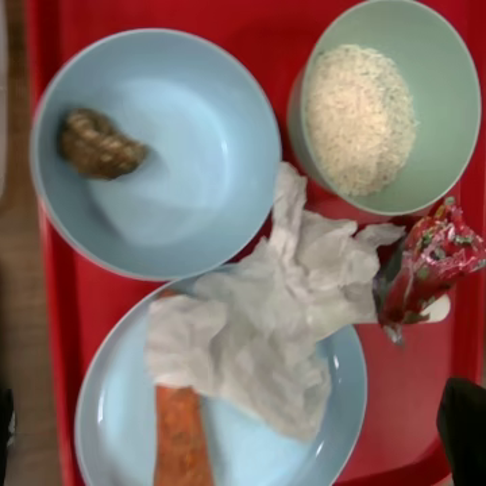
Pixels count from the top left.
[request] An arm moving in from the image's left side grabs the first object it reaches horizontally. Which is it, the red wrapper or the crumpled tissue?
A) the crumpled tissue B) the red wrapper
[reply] A
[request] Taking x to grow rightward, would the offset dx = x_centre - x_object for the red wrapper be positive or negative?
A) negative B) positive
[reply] A
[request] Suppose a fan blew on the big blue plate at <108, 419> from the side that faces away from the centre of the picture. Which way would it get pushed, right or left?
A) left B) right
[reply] B
